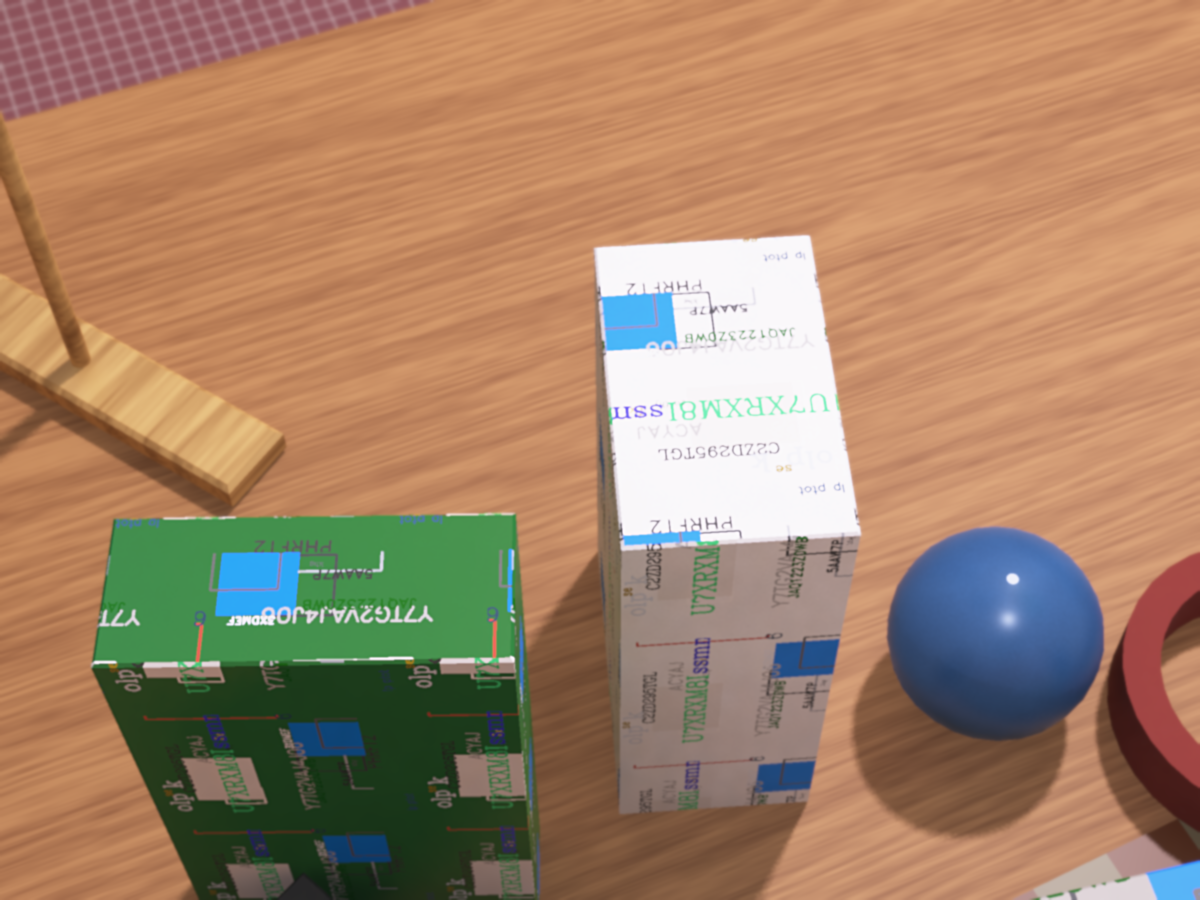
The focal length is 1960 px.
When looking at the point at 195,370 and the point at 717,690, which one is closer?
the point at 717,690

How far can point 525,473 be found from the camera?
688mm

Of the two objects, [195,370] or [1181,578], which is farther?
[195,370]

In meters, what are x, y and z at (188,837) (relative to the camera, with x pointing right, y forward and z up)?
(-0.109, 0.518, -0.102)

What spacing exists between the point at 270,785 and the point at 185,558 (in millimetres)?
71

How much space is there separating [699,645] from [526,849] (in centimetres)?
7.2

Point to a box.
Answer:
[718, 519]

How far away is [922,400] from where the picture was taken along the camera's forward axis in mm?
704

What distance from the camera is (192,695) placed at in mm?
451

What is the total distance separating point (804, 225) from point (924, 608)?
0.208 meters

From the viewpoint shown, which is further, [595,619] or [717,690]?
[595,619]

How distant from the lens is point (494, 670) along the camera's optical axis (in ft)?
1.452

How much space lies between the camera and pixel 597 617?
25.78 inches

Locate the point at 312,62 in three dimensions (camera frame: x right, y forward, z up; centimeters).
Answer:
(-11.8, 80.2, 15.9)

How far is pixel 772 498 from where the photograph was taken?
1.609 ft

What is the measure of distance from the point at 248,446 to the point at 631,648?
0.689ft

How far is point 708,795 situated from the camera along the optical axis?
1.992 feet

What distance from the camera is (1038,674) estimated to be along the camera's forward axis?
58.1cm
